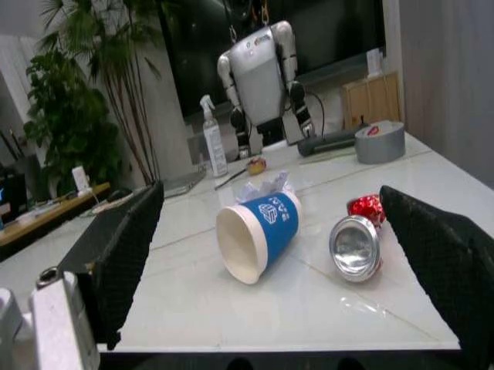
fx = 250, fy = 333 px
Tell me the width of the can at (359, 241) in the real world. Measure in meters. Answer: For the can at (359, 241), the width is 0.053 m.
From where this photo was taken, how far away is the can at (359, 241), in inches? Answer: The can at (359, 241) is at a depth of 10.9 in.
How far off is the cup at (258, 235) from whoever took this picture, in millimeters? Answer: The camera sees the cup at (258, 235) at a depth of 317 mm.
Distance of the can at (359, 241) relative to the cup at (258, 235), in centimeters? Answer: Straight-line distance, the cup at (258, 235) to the can at (359, 241): 11.7 cm.
